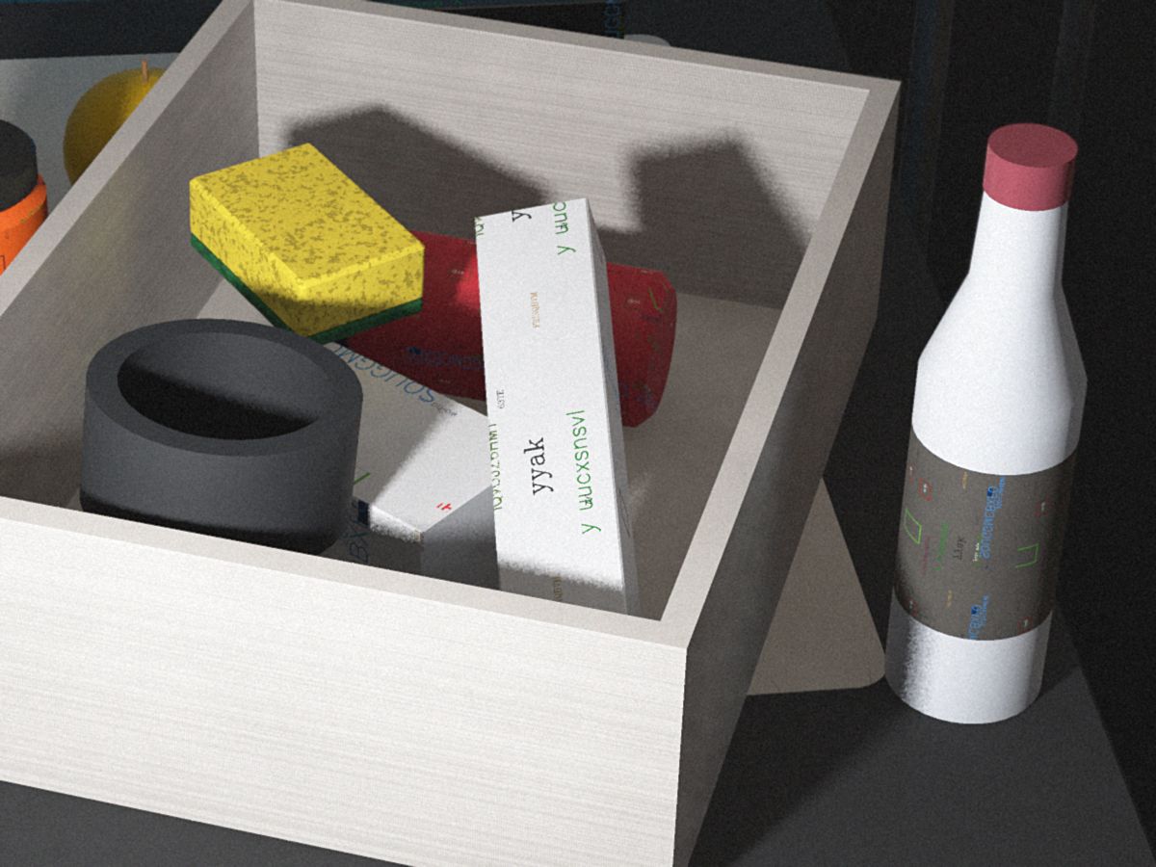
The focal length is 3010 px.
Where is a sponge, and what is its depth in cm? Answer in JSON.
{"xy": [306, 245], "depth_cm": 118.0}
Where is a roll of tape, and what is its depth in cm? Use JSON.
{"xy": [229, 403], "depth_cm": 111.0}
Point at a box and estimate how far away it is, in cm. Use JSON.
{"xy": [555, 409], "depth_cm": 109.1}
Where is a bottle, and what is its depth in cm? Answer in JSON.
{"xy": [991, 453], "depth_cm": 105.6}
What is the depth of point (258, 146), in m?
1.376
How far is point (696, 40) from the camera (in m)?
1.569
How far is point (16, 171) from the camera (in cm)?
116.6
